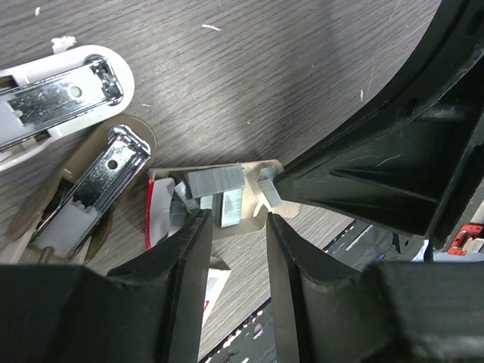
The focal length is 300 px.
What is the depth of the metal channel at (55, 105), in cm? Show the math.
Real size ≈ 1.6 cm
Edges: (45, 79), (62, 123)
Size in the image = √((62 − 45)² + (123 − 79)²) = 47 px
Depth = focal length × real size ÷ size in the image = 300 × 1.6 ÷ 47 = 10.2 cm
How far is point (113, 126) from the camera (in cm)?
12.2
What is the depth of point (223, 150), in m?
0.163
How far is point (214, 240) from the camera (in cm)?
17.6
